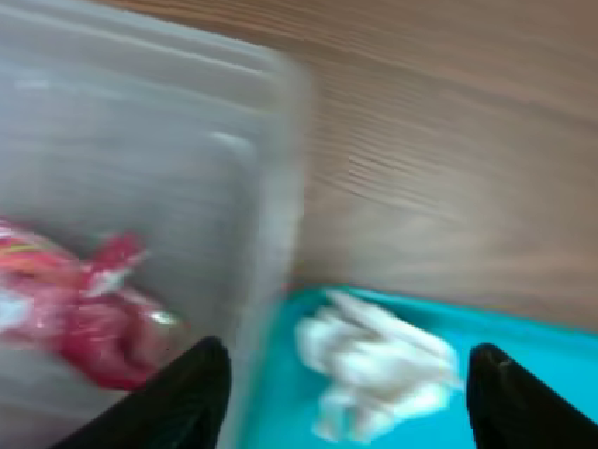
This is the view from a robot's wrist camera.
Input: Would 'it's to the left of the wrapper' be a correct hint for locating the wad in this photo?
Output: no
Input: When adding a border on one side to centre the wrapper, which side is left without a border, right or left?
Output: right
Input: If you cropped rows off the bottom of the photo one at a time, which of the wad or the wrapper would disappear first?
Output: the wad
